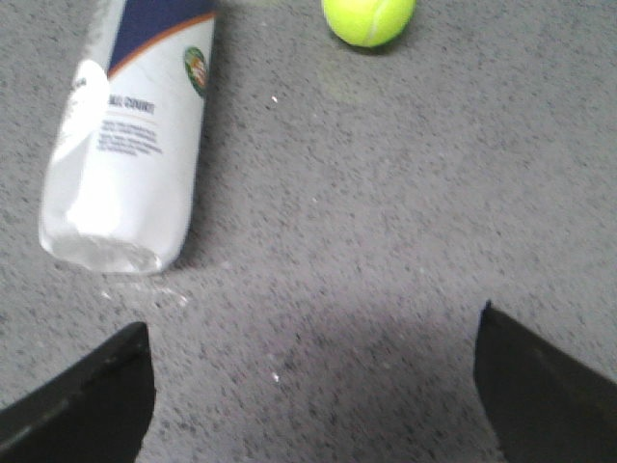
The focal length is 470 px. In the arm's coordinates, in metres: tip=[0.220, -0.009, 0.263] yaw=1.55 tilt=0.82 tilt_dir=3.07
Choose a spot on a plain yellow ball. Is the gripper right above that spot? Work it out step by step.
Plain yellow ball: pixel (364, 23)
Going straight down, the gripper lands at: (301, 410)
Offset right in the image: about 0.045 m
Offset up in the image: about 0.246 m
Image right, in the arm's axes = (cos(yaw), sin(yaw)) = (cos(1.55), sin(1.55)) = (0.021, 1.000)
Image up, in the arm's axes = (-sin(yaw), cos(yaw)) = (-1.000, 0.021)
Move = offset right * image right + offset up * image up = 0.045 * (0.021, 1.000) + 0.246 * (-1.000, 0.021) = (-0.245, 0.050) m
New position = tip + move = (0.220, -0.009) + (-0.245, 0.050) = (-0.025, 0.041) m
Length of the move = sqrt((-0.245)^2 + 0.050^2) = 0.250 m
Lined up (within 0.02 m)? 0.250 >= 0.02, so no
